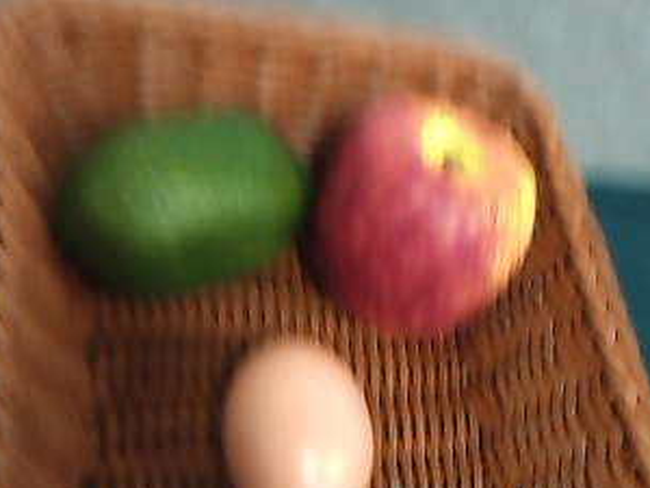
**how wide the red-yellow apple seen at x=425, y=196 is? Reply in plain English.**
I'd estimate 7 cm.

